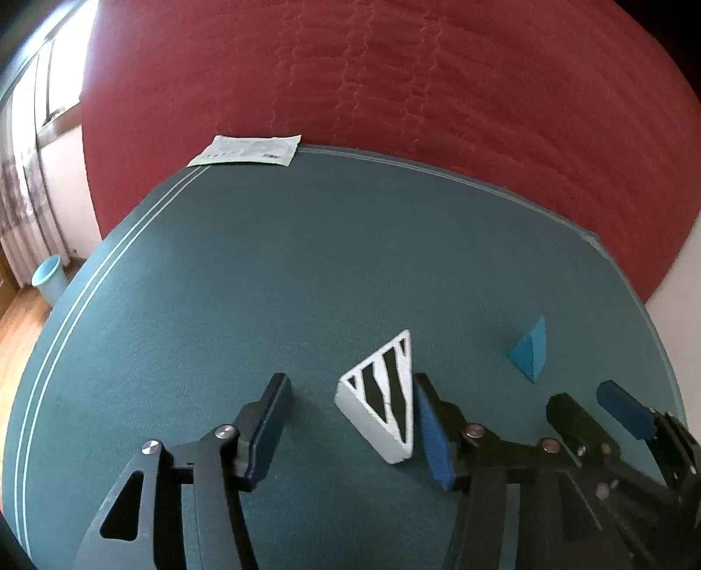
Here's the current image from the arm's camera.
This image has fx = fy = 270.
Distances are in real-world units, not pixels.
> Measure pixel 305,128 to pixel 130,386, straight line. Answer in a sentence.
A straight line from pixel 305,128 to pixel 130,386 would be 40 cm long.
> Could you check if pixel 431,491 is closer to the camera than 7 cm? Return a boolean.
false
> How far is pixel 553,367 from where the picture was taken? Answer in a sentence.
The range from the camera to pixel 553,367 is 16 cm.
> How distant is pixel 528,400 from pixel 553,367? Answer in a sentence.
Measured in 3D, the distance from pixel 553,367 to pixel 528,400 is 5 cm.
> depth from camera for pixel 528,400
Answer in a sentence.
Pixel 528,400 has a depth from the camera of 14 cm.
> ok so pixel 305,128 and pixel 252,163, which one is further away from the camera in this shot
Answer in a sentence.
Given pixel 305,128 and pixel 252,163, the farther one from the lens is pixel 305,128.
